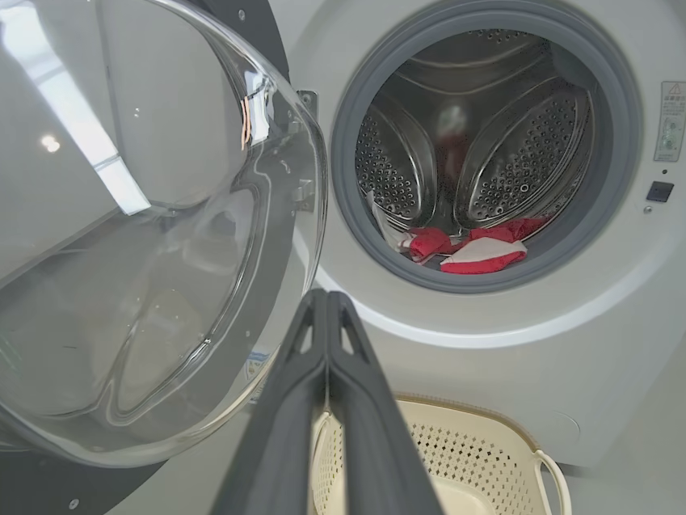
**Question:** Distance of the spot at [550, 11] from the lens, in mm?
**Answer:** around 366 mm

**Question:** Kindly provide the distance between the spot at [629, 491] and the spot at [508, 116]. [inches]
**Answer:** around 25.6 in

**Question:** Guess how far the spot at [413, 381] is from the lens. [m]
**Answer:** around 0.568 m

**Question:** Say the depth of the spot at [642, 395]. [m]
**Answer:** around 0.524 m

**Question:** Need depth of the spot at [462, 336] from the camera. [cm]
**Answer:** around 53.7 cm

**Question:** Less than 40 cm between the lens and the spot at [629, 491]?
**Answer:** nope

